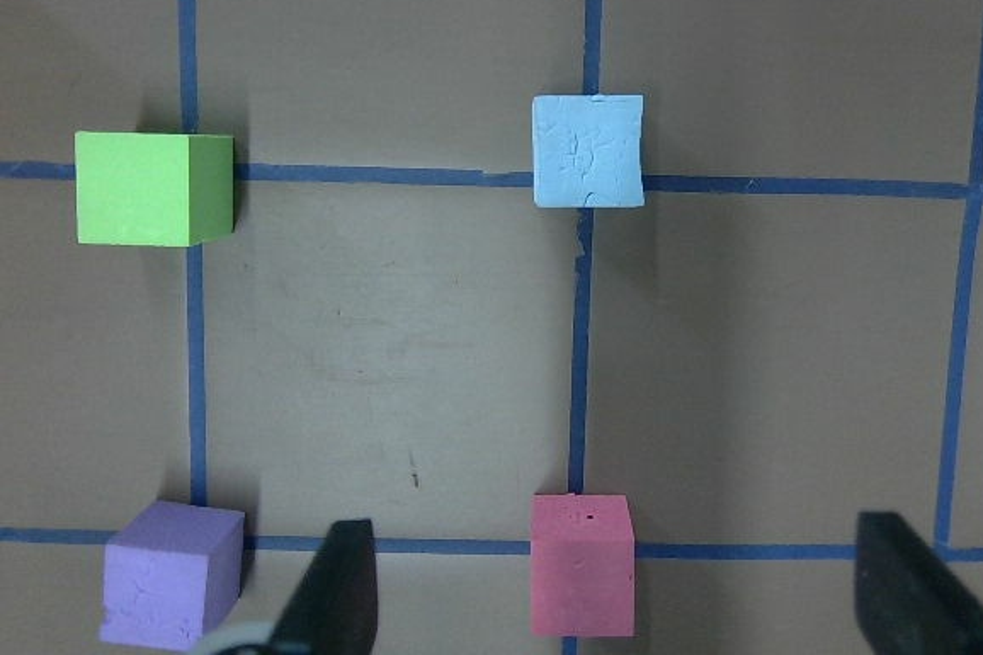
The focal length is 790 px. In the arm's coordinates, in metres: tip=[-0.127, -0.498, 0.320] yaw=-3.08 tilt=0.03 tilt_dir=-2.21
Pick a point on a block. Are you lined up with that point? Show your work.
Block: at (148, 187)
Going straight down, the gripper lands at: (562, 296)
Gap right in the picture ~ -0.220 m
Gap up in the picture ~ 0.072 m
Picture right, in the arm's axes = (cos(yaw), sin(yaw)) = (cos(-3.08), sin(-3.08)) = (-0.998, -0.062)
Picture up, in the arm's axes = (-sin(yaw), cos(yaw)) = (0.062, -0.998)
Move = gap right * picture right + gap up * picture up = -0.220 * (-0.998, -0.062) + 0.072 * (0.062, -0.998) = (0.224, -0.058) m
New position = tip + move = (-0.127, -0.498) + (0.224, -0.058) = (0.097, -0.556) m
Distance to move = sqrt(0.224**2 + (-0.058)**2) = 0.231 m
Lined up (within 0.02 m)? 0.231 >= 0.02, so no
